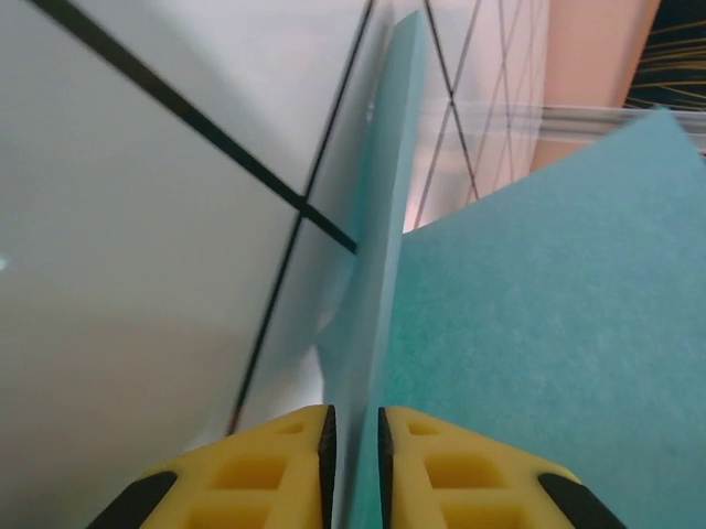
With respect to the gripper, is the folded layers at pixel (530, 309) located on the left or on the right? Right, as far as I can tell.
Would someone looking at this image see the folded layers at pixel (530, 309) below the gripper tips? No.
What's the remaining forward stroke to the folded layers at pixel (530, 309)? 0.067 metres.
